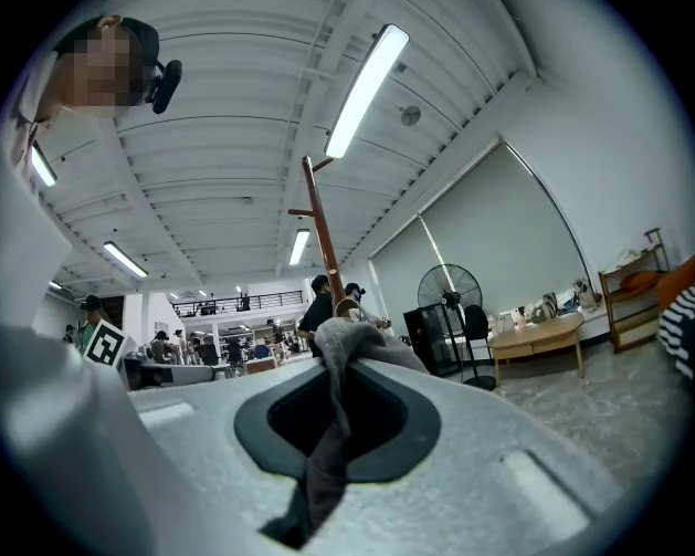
(1) Between the spot at (467, 332) and the spot at (351, 199), which is nearer the lens?
Solution: The spot at (467, 332)
(2) Is the spot at (386, 170) in front of the spot at (396, 192), as seen from the camera? Reply YES or NO.
Solution: YES
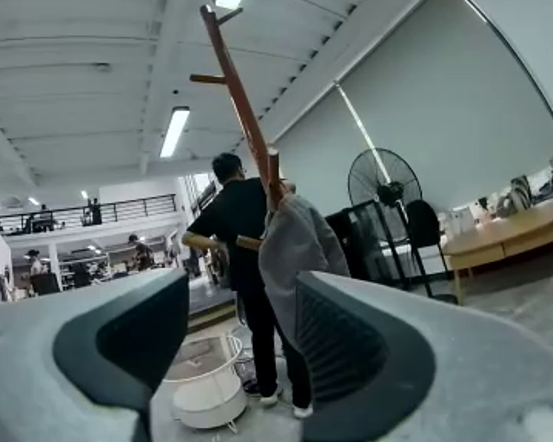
(3) Between the spot at (239, 139) and the spot at (87, 76), which is nearer the lens?
Solution: The spot at (87, 76)
(4) Is the spot at (191, 114) in front of the spot at (57, 39), as seen from the camera? Reply YES or NO.
Solution: NO
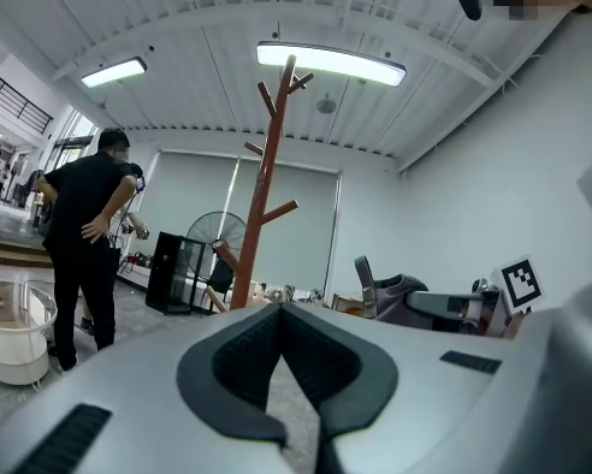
(5) Between the spot at (164, 173) and the spot at (437, 261), which is nearer the lens?
Solution: The spot at (437, 261)
